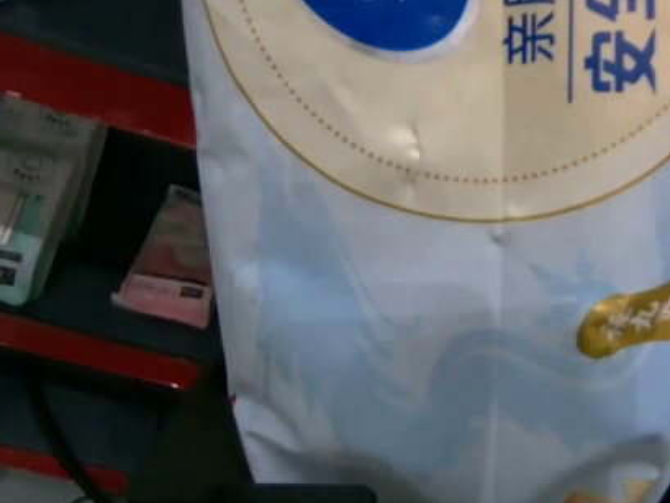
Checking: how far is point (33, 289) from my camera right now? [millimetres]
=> 718 millimetres
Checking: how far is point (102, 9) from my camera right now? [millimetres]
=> 425 millimetres
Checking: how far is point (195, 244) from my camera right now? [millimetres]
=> 775 millimetres
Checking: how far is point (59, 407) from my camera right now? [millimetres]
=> 1033 millimetres
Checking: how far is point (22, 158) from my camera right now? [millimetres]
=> 738 millimetres
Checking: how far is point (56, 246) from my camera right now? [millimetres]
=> 766 millimetres
